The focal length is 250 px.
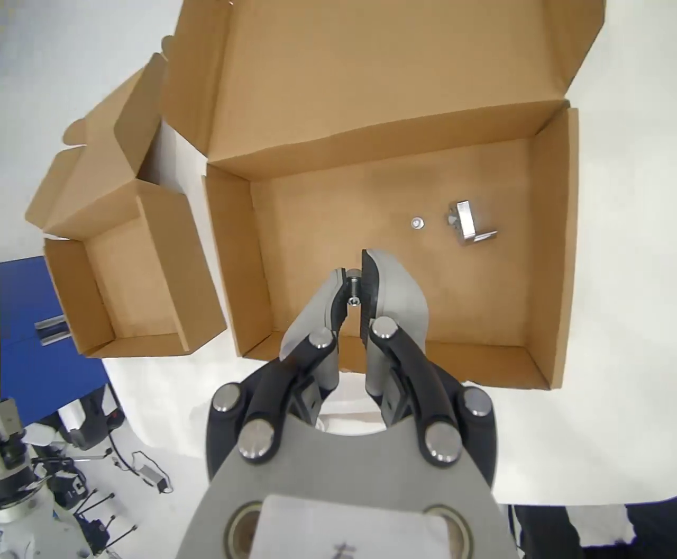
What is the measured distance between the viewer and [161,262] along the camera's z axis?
306 mm

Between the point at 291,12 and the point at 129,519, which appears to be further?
the point at 129,519

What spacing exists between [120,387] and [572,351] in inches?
31.85

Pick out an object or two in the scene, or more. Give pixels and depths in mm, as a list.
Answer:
- metal angle bracket (468, 223): 230 mm
- small metal bolt (352, 290): 125 mm
- small silver washer (417, 223): 261 mm

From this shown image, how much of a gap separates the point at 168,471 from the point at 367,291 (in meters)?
3.020

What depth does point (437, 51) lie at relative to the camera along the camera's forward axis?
18.6 centimetres

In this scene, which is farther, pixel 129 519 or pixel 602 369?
pixel 129 519

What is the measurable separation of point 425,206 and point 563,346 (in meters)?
0.164

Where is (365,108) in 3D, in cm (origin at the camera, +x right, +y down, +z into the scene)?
(1.3, -12.8, 20.0)

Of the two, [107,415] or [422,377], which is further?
[107,415]

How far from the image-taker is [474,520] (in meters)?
0.046

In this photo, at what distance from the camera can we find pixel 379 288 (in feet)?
0.348

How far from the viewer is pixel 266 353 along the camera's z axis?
29.8 cm

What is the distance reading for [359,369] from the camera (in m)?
0.253

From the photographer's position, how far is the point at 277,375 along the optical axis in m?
0.076

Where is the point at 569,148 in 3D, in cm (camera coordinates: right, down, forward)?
(14.8, -8.1, 16.7)

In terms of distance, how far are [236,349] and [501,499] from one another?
1.248 ft

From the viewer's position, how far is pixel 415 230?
26.6 centimetres
